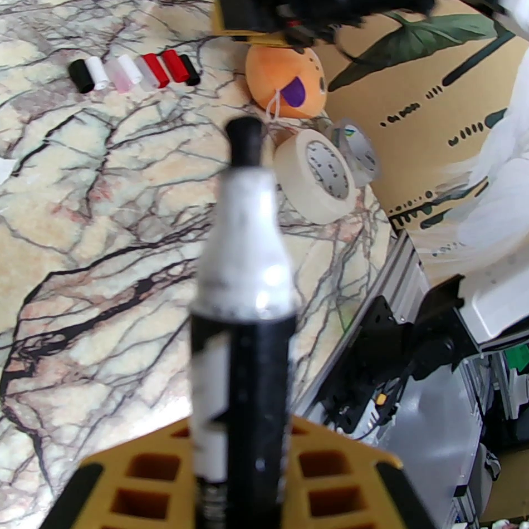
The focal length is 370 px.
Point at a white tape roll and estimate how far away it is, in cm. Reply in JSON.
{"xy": [313, 176], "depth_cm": 40.3}
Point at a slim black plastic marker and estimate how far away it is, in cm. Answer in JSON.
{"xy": [244, 315], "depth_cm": 4.3}
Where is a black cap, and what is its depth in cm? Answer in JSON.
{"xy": [78, 71], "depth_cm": 27.4}
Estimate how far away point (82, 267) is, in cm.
23.8
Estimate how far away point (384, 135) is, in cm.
59.6
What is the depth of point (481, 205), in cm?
54.1
